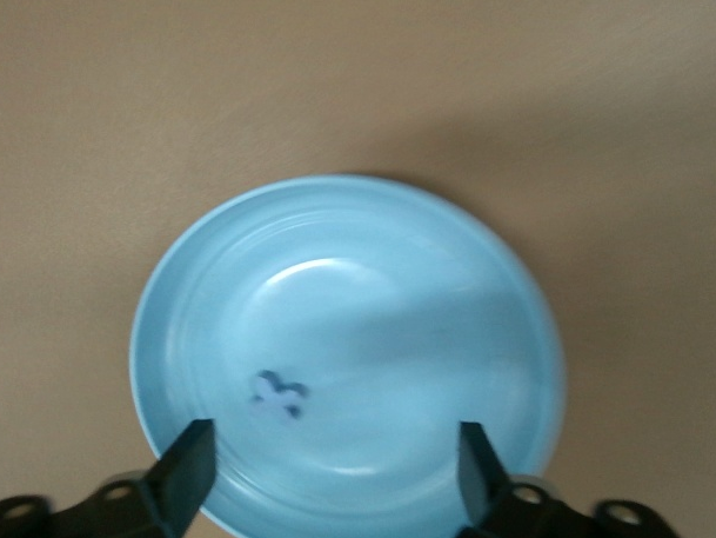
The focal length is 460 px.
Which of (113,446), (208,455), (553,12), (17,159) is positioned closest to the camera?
(208,455)

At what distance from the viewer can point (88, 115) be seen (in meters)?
0.220

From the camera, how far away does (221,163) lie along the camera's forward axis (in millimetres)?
218

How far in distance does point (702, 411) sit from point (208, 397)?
250 mm

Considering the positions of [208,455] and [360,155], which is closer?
[208,455]

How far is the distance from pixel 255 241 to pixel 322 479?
13.4 cm

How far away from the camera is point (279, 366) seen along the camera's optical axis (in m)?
0.233

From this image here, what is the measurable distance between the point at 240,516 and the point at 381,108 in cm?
21.8

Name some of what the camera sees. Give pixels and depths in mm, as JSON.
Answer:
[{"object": "blue plate", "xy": [373, 297], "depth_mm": 219}, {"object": "small letter", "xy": [278, 396], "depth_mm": 229}]

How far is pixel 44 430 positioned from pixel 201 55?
0.749 ft

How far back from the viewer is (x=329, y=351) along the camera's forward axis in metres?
0.228

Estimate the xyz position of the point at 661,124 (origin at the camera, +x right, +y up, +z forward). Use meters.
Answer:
(0.131, 0.062, 0.194)

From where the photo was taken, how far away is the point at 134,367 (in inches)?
8.52

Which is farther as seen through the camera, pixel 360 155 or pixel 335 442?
pixel 335 442

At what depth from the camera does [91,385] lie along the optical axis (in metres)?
0.254

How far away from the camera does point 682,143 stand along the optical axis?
0.195 meters

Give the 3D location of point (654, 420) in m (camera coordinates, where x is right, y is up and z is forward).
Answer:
(0.150, -0.077, 0.224)

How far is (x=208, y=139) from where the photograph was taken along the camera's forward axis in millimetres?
216
